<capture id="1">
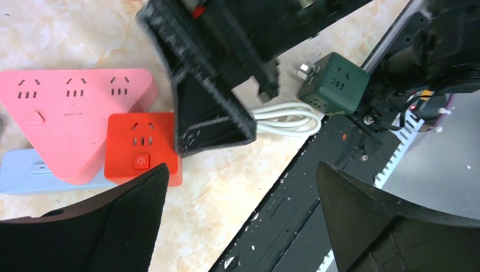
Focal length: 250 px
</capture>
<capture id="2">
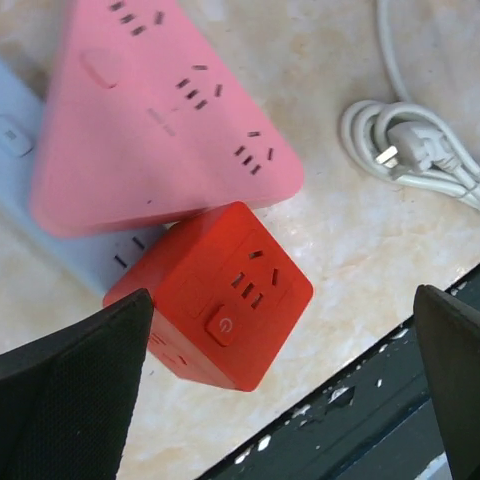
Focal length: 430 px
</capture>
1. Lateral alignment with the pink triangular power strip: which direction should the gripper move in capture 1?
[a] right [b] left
b
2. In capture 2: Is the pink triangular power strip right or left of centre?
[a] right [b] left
b
